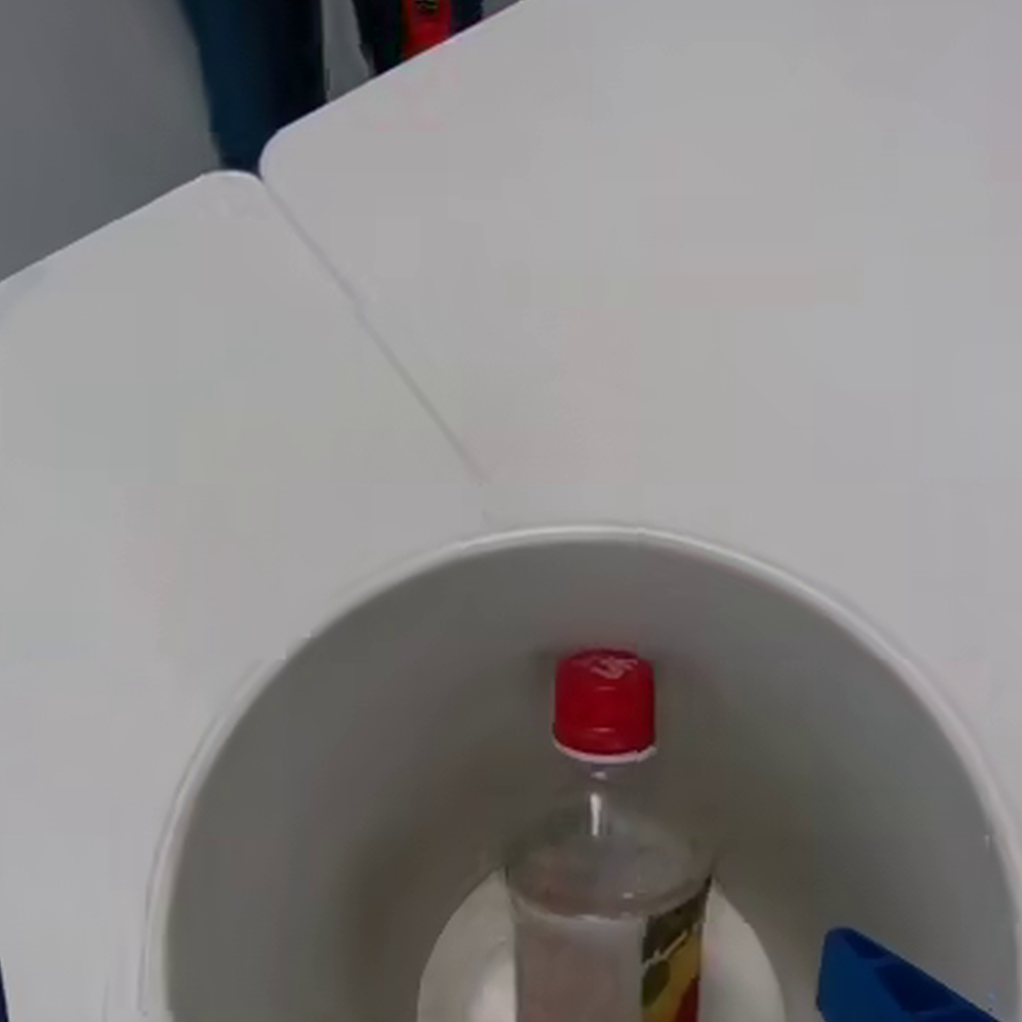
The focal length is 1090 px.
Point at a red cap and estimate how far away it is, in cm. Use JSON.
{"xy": [597, 699], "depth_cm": 31.9}
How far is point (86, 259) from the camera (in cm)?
70.3
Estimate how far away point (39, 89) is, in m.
1.259
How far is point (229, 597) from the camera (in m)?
0.579
